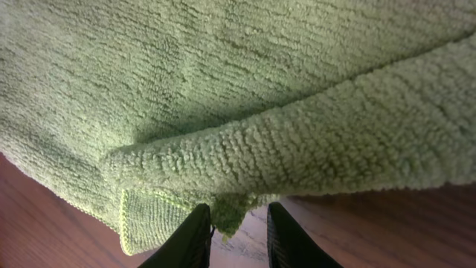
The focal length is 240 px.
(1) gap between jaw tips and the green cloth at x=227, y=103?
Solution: about 1.9 inches
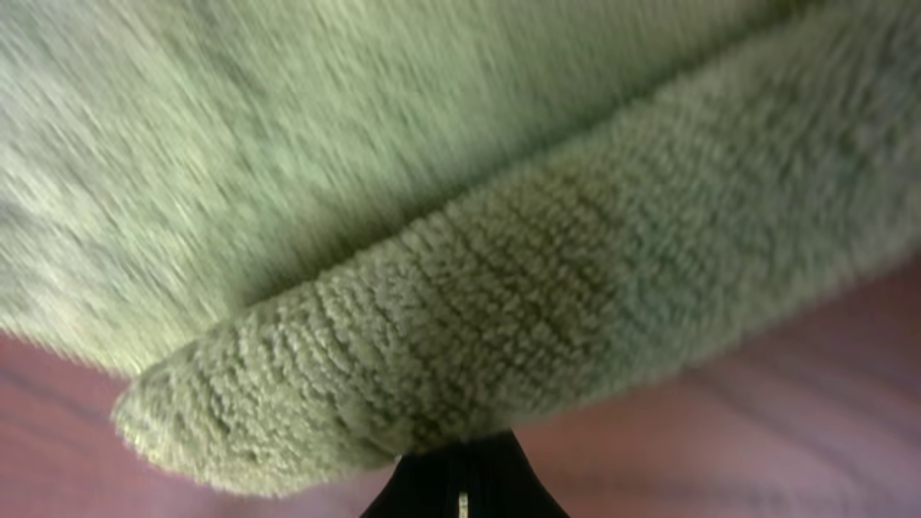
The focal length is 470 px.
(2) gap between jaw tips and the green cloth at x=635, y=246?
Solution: about 2.0 inches
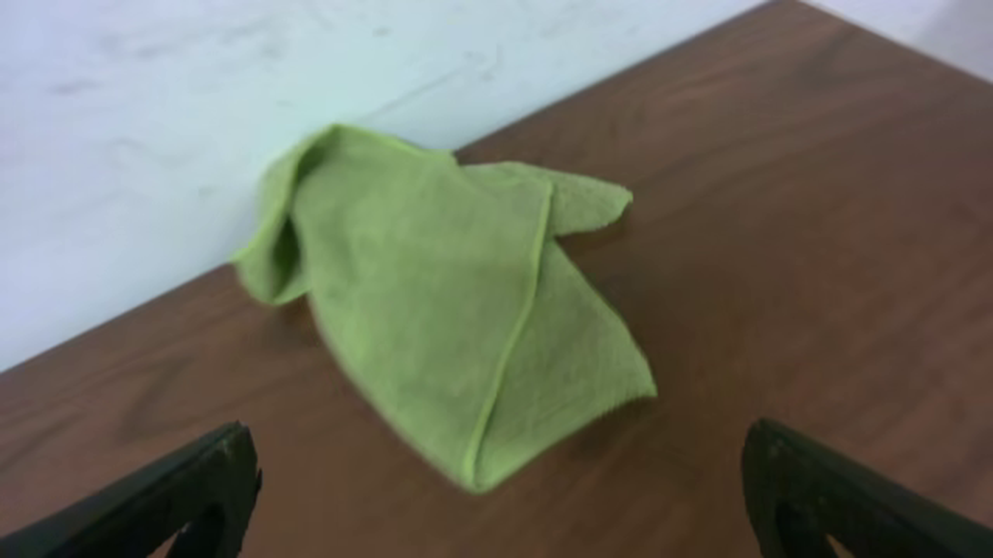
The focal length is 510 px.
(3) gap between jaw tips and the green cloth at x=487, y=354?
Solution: about 6.6 inches
